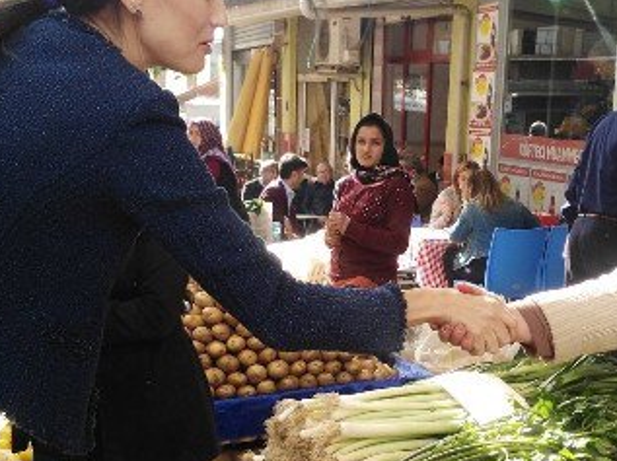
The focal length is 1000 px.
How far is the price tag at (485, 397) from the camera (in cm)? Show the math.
Endpoints: (435, 379), (523, 404)
Real size: about 31.8 cm
Size in the image = sqrt((523 - 435)^2 + (404 - 379)^2) = 91 px
Depth = focal length * real size / size in the image = 1000 * 31.8 / 91 = 349.5 cm
